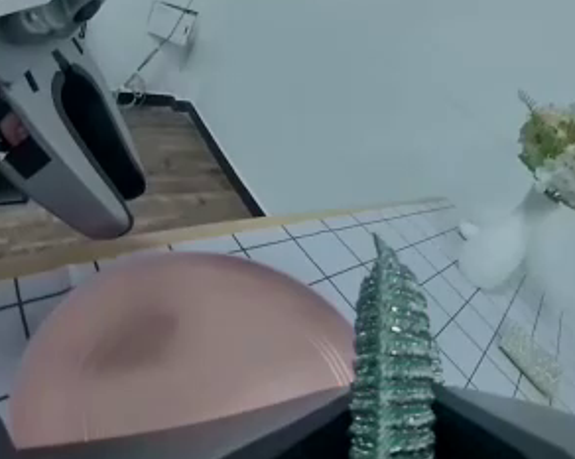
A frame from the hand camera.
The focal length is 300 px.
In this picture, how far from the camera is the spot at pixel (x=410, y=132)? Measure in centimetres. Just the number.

82.3

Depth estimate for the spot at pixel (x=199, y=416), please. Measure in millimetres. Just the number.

187

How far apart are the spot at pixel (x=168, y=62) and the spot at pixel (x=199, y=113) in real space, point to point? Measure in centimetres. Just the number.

39.6

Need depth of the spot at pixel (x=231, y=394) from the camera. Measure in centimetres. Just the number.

20.4

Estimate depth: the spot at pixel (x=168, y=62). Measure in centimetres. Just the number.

185.3

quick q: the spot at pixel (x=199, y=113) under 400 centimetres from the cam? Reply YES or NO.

YES

